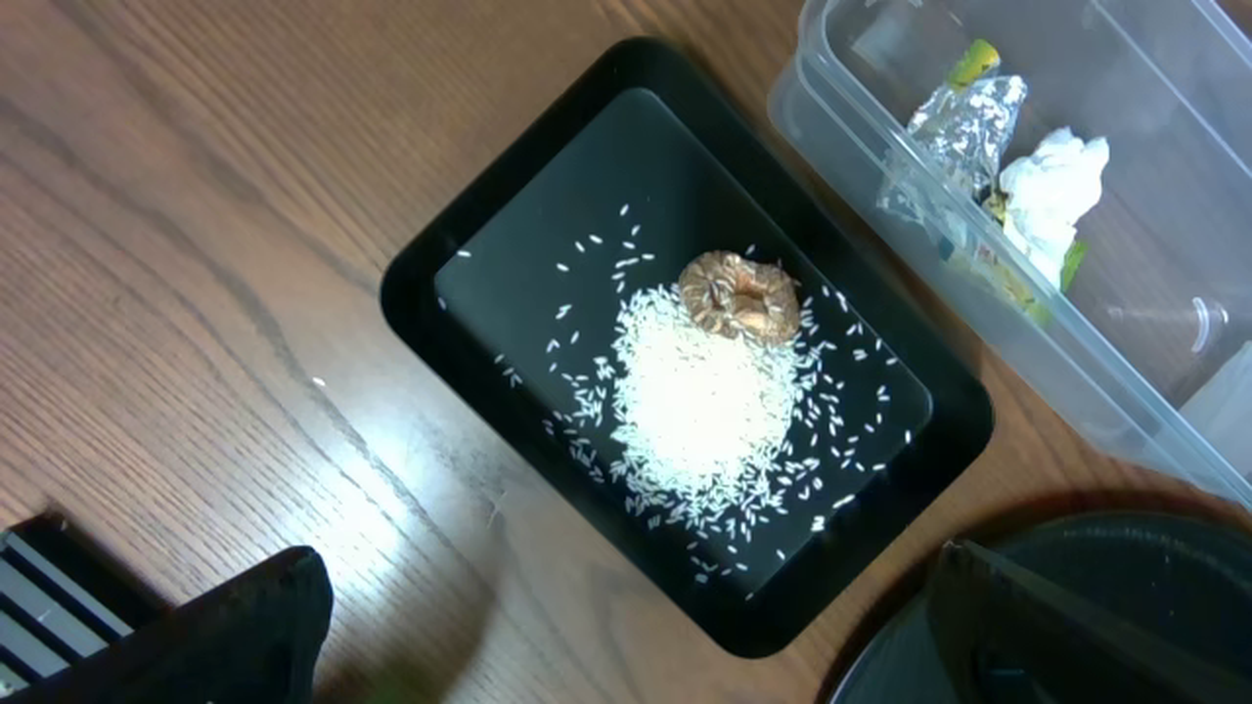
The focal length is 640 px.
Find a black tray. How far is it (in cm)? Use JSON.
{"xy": [423, 294], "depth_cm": 32.6}
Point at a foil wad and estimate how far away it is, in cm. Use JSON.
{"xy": [971, 128], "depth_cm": 32.1}
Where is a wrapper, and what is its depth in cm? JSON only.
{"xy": [1057, 184], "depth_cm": 32.1}
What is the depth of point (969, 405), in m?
0.33
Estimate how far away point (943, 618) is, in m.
0.09
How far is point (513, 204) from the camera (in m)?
0.33
